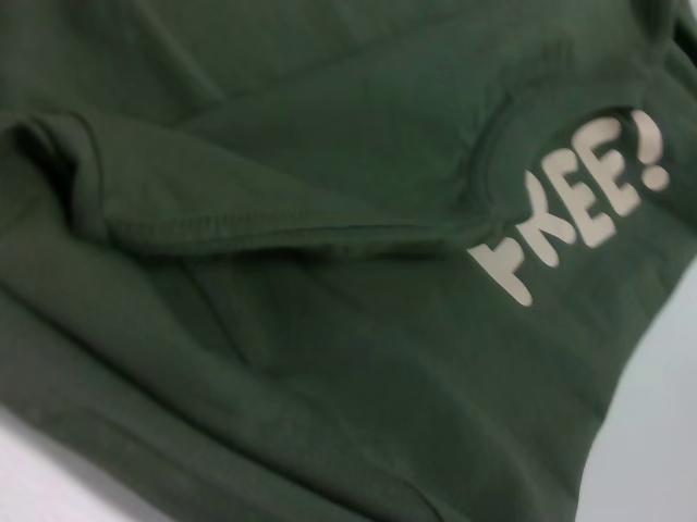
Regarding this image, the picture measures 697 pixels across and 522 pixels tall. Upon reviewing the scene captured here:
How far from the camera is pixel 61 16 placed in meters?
0.23

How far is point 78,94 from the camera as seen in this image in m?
0.22

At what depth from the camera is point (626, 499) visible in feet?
0.98

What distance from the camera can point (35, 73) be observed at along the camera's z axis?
21.6cm

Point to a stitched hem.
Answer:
(272, 233)

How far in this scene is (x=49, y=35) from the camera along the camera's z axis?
0.727 ft

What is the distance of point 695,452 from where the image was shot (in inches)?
13.29
